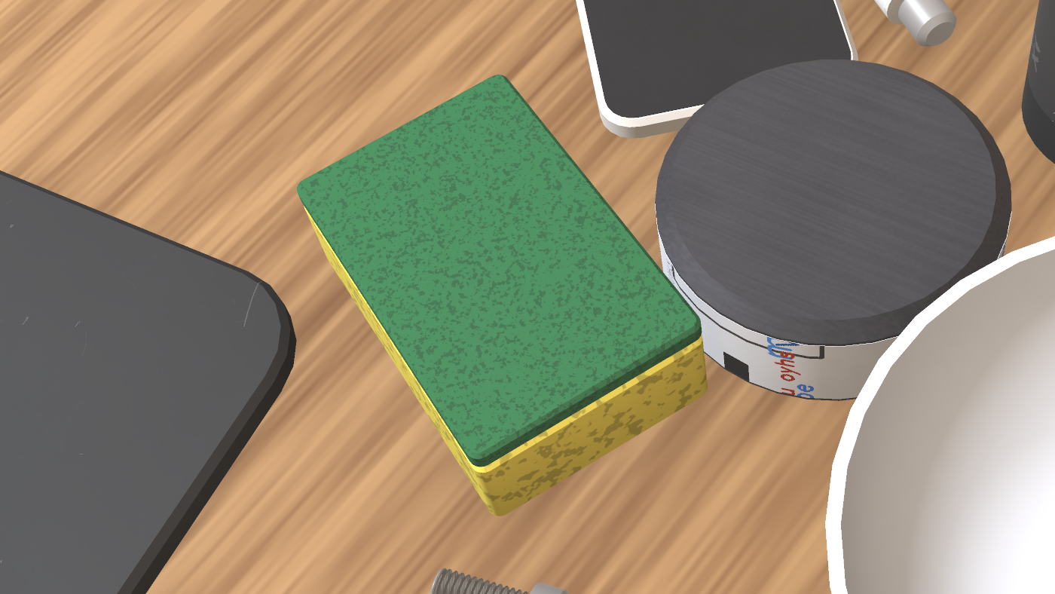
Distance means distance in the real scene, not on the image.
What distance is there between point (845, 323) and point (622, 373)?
0.052 metres

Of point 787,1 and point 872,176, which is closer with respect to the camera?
point 872,176

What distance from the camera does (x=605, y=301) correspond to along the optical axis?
0.374 metres

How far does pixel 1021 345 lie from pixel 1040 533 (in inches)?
1.69

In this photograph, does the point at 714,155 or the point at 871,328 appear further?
the point at 714,155

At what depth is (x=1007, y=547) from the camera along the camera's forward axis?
357mm

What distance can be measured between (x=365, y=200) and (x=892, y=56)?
0.156 meters

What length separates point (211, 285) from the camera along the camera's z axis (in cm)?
42.3

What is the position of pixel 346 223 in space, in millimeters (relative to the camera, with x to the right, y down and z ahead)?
(-46, -18, 398)

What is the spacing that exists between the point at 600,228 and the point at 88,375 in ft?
0.460

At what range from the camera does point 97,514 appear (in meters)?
0.391

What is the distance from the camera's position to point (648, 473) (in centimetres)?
38.6

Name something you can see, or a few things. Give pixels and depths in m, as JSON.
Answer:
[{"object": "can", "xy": [825, 218], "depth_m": 0.376}]

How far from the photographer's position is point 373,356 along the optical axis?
0.416m

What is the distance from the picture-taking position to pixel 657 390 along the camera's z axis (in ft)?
1.240

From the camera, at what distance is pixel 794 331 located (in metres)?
0.364

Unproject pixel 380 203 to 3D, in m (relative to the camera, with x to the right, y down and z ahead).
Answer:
(-0.037, -0.023, 0.400)

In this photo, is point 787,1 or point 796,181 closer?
point 796,181
